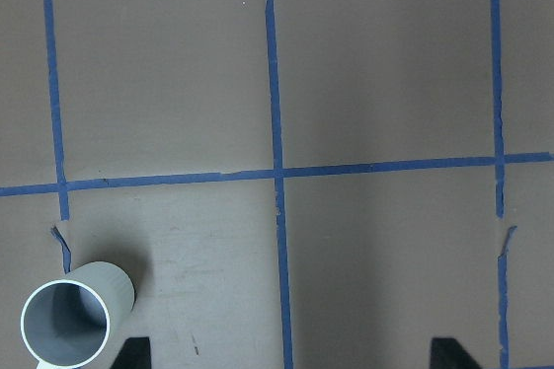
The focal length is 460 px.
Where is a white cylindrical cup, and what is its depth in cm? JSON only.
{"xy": [69, 318], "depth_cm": 49.0}
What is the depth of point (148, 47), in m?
0.50
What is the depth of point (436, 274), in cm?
50.3
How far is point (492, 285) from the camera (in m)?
0.50
